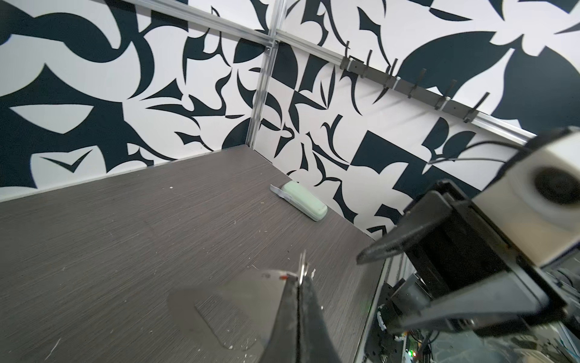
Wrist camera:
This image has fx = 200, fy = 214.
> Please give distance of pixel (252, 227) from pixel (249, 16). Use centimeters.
64.7 cm
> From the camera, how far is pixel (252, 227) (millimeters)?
574 mm
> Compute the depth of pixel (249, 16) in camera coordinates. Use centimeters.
68.2 cm
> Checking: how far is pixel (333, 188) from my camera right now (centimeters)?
82.5 cm
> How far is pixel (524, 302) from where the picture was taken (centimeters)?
11.0 cm
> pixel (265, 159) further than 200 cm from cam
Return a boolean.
false
